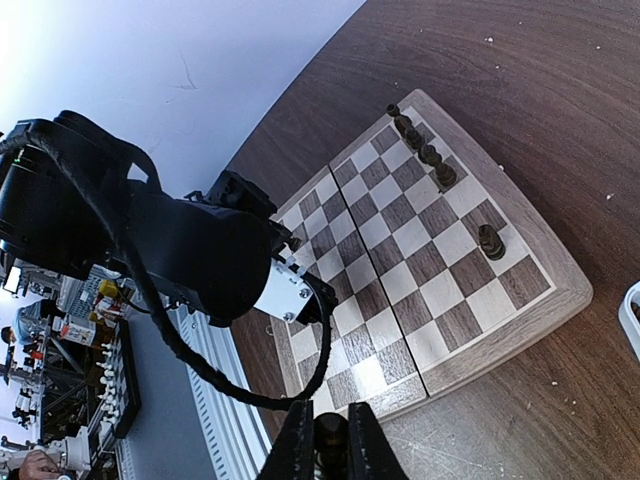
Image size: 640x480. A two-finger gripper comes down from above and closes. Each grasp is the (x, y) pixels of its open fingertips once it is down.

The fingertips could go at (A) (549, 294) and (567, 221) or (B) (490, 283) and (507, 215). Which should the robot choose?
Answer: B

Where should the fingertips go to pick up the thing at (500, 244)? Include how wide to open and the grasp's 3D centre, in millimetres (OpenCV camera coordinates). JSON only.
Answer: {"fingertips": [[474, 246], [516, 249]], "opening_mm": 34, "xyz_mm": [126, 8, 230]}

